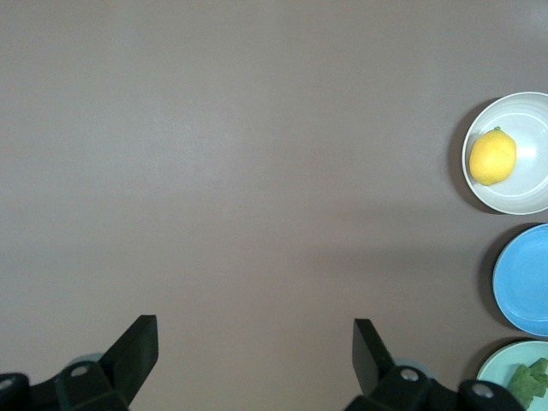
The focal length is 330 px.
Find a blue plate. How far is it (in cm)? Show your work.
Position in the image: (520, 277)
Endpoints: (520, 234), (520, 329)
Apparent size = 329 − 234 = 95 px
Actual size ≈ 16.7 cm
Depth = focal length × actual size ÷ apparent size = 330 × 16.7 ÷ 95 = 58.0 cm
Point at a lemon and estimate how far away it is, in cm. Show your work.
Position in the image: (493, 156)
Endpoints: (476, 141), (509, 175)
Apparent size = √((509 − 476)² + (175 − 141)²) = 47 px
Actual size ≈ 7.2 cm
Depth = focal length × actual size ÷ apparent size = 330 × 7.2 ÷ 47 = 50.6 cm
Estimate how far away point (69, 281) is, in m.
0.603
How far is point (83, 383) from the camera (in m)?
0.099
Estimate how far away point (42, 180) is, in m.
0.585
